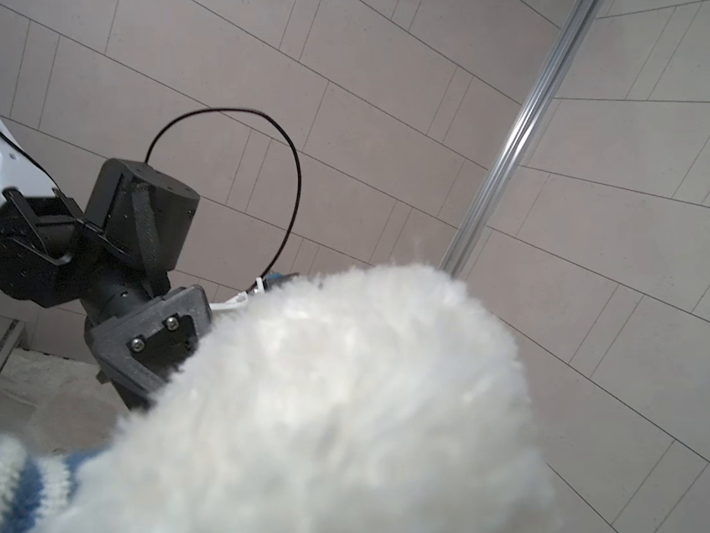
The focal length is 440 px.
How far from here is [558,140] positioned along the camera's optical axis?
2.843 ft

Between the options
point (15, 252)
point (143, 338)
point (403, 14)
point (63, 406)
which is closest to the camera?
point (143, 338)

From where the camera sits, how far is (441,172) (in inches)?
36.02

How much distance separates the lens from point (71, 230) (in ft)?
1.020

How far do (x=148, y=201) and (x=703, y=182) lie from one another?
27.20 inches

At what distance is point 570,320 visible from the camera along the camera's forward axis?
0.730 metres

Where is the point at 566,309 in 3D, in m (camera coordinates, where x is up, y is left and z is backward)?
(-0.069, -0.328, -0.741)

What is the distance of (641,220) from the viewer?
27.33 inches

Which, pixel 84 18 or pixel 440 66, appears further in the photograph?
pixel 440 66

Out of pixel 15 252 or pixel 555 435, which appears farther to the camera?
pixel 555 435

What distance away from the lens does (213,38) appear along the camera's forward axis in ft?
2.261

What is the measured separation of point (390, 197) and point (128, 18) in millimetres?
522

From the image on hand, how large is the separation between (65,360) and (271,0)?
0.630 m

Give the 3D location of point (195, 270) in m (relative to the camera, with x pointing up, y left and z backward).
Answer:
(-0.009, 0.297, -0.773)

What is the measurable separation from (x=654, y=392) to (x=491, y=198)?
1.477 ft

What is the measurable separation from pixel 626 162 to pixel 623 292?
196mm

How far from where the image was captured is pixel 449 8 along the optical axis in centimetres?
83.0

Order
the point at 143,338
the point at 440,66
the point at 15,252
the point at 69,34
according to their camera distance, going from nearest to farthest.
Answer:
the point at 143,338, the point at 15,252, the point at 69,34, the point at 440,66

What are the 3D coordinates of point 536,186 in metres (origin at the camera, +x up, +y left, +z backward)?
(0.132, -0.325, -0.870)

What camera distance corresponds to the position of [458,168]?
92.8 cm

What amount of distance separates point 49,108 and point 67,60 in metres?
0.070

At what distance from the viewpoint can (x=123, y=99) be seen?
658 mm
